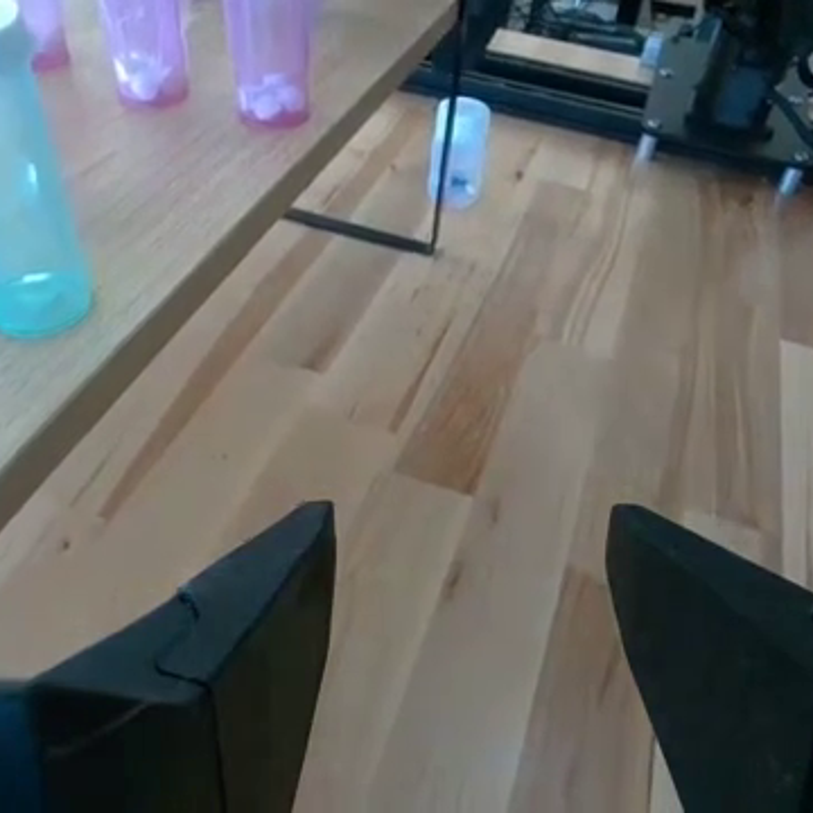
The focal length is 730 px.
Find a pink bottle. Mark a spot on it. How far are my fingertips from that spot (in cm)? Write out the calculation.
Where the fingertips would meet: pixel (486, 540), depth: about 11.0 cm
Pink bottle: pixel (138, 55), depth: about 22.4 cm
Forward = object depth - fingertip depth = 22.4 - 11.0 = 11.4 cm
Right of the fingertips: about -9.6 cm
Down from the fingertips: about -12.9 cm
Straight-line distance = sqrt(forward^2 + right^2 + down^2) = sqrt(11.4^2 + (-9.6)^2 + (-12.9)^2) = 19.7 cm
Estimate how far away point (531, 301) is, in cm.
41.4
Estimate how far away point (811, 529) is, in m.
0.319
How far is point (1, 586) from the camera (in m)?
0.272
